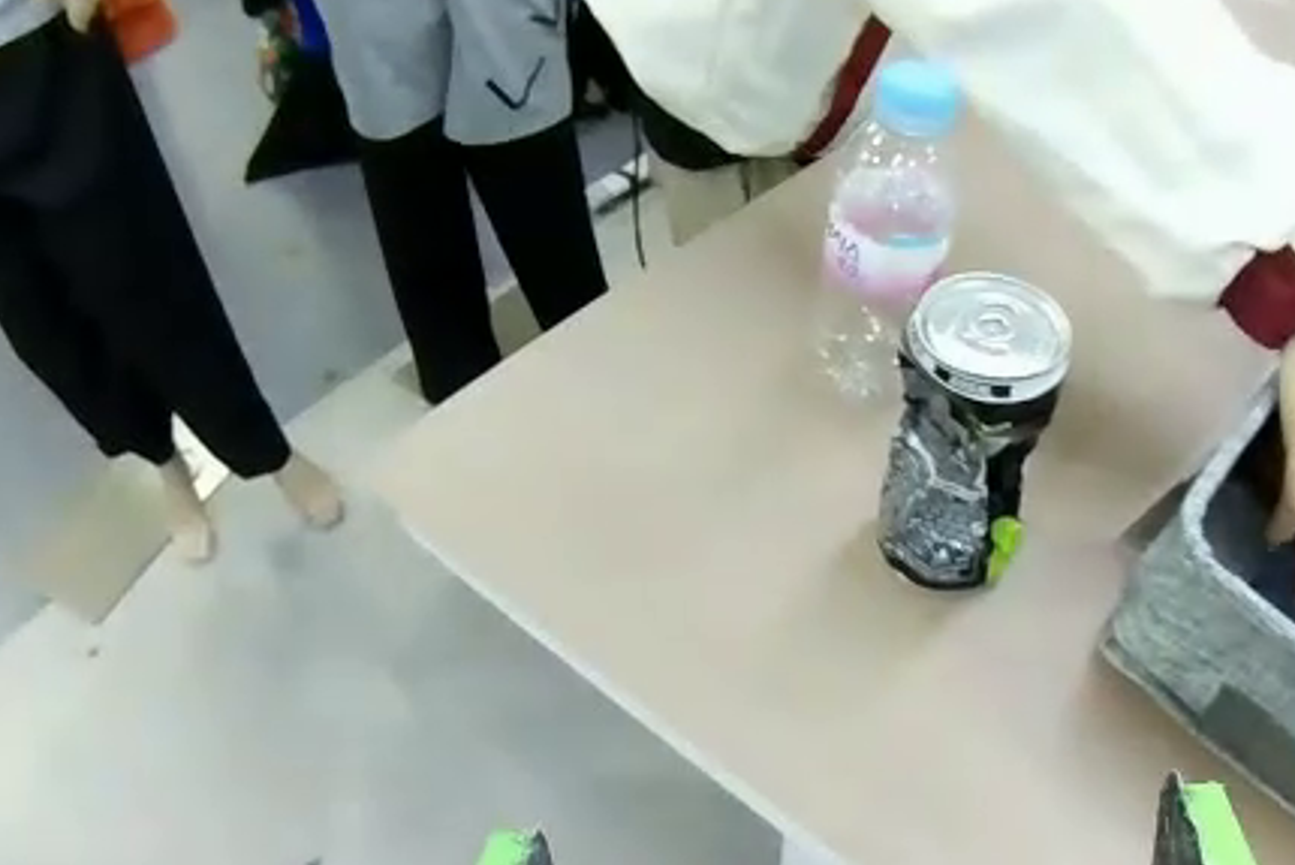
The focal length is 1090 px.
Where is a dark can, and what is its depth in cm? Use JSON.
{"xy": [986, 345], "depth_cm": 35.4}
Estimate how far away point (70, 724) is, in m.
1.42
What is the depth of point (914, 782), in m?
0.39
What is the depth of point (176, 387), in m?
1.38
